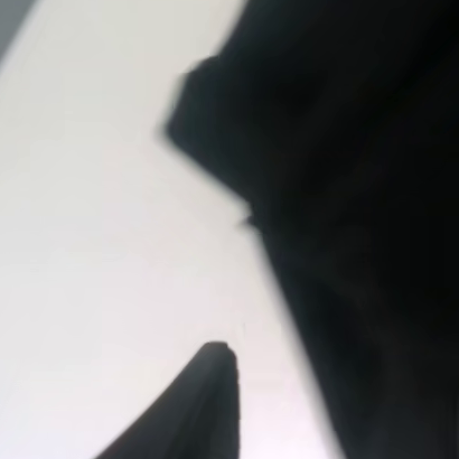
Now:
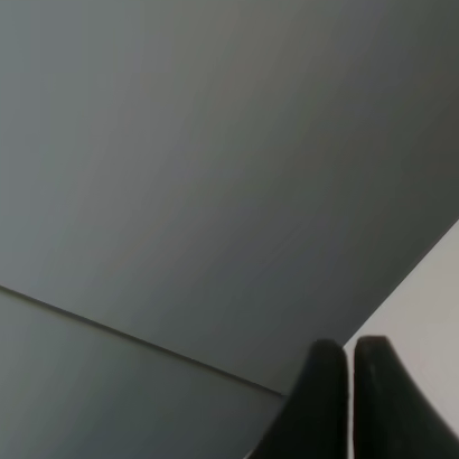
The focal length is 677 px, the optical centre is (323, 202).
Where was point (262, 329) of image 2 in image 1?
out of view
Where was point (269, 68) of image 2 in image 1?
out of view
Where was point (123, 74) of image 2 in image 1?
out of view
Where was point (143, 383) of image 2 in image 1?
out of view
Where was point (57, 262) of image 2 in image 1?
out of view
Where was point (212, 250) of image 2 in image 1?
out of view
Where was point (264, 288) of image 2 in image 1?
out of view
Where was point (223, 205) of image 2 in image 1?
out of view
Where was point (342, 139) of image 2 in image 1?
out of view
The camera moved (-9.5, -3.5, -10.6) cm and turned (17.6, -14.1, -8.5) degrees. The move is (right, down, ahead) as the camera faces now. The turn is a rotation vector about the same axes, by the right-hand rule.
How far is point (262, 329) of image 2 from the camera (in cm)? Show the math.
Match in image 1: out of view, so can't triangulate
Depth ≈ 54.6 cm
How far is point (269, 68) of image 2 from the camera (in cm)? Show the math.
Match in image 1: out of view, so can't triangulate
Depth ≈ 42.0 cm
